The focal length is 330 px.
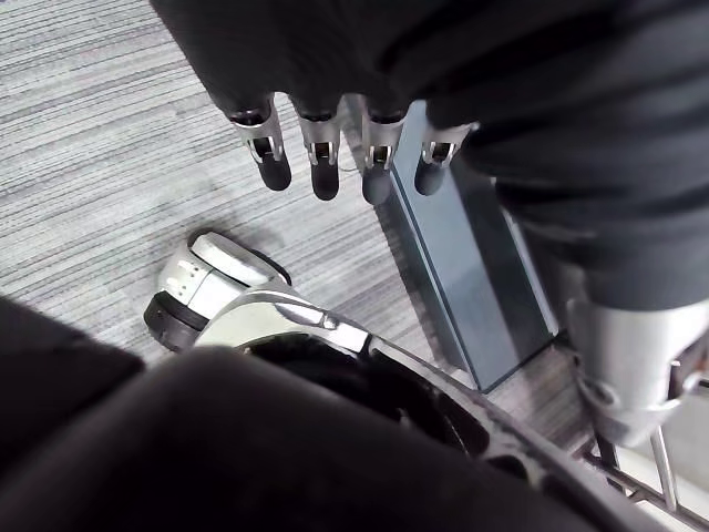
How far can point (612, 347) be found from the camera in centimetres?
9.3

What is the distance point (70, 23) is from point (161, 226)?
0.313 meters

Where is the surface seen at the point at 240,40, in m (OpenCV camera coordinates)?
(-0.025, -0.047, 0.068)

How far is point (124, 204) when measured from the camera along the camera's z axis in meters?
0.536

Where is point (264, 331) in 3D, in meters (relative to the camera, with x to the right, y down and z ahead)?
(-0.051, 0.028, 0.169)

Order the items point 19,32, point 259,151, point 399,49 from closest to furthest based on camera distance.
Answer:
point 399,49 → point 259,151 → point 19,32

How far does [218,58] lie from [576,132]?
0.239 feet

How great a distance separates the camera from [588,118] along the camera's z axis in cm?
5.5

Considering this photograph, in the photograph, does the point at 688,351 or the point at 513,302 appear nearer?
the point at 688,351

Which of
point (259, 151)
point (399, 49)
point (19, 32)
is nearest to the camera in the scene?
point (399, 49)

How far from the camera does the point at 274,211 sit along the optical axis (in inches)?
25.05

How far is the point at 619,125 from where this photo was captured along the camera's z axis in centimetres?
5.5

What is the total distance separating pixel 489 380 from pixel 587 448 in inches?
24.86

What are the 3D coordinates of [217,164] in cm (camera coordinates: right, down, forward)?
(-25.8, -19.5, 59.0)

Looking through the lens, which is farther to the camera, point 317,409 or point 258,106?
point 258,106

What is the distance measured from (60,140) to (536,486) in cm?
69.0

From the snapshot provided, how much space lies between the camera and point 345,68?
74 mm

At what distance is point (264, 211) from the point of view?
629mm

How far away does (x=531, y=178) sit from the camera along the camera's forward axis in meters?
0.070

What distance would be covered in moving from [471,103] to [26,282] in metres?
0.673

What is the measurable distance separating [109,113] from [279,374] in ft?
2.120

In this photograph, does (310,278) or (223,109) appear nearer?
(223,109)

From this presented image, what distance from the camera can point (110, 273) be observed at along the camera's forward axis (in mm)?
535
